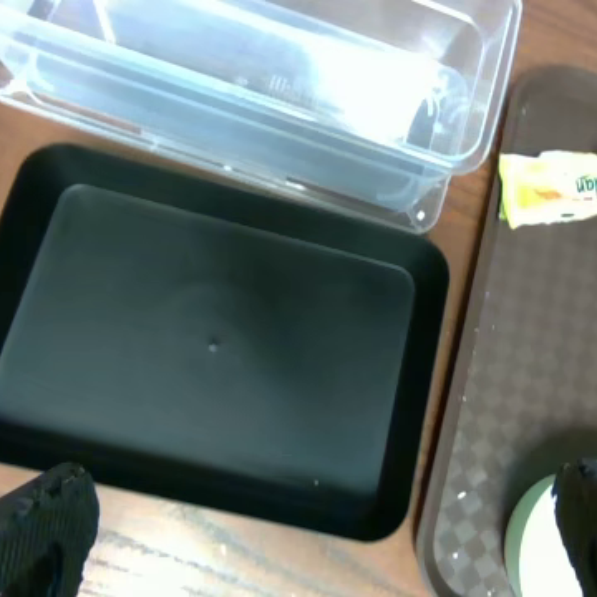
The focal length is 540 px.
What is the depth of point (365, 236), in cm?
36.0
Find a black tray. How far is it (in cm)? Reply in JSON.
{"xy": [191, 350], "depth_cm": 34.3}
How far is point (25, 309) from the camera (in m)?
0.34
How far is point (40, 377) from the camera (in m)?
0.33
